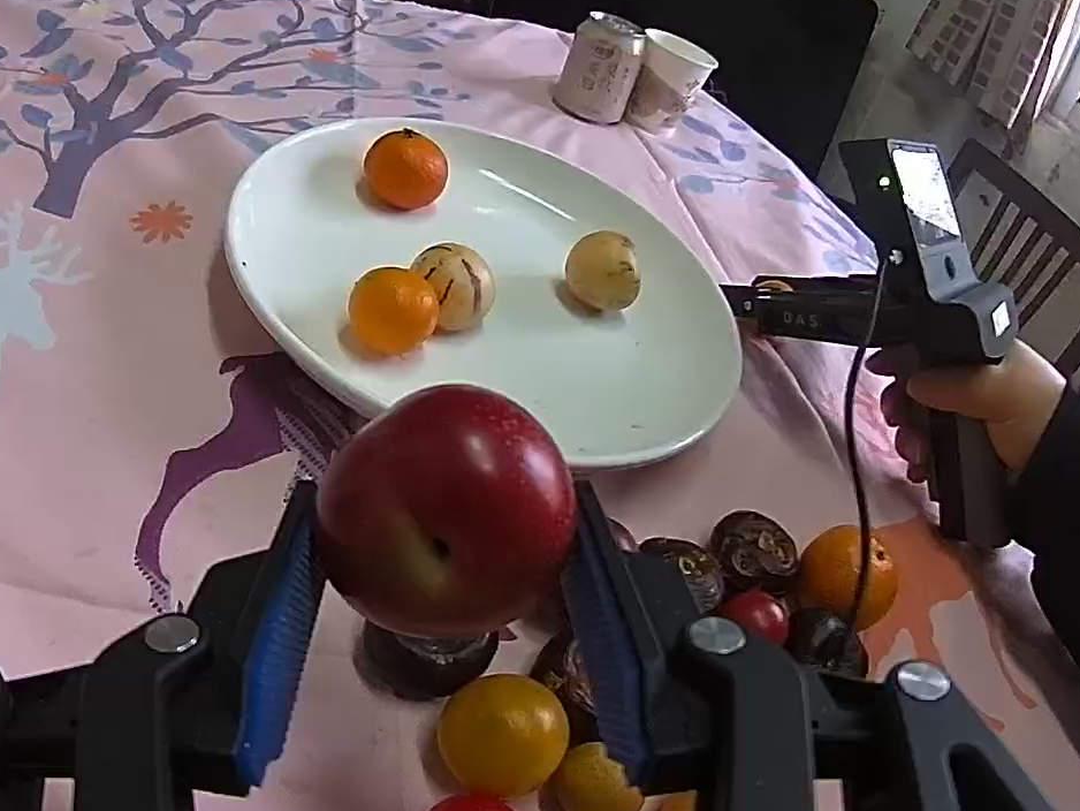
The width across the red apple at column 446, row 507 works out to 3.9 cm.
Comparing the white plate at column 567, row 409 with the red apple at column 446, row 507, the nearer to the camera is the red apple.
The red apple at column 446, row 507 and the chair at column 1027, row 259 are 108.2 cm apart.
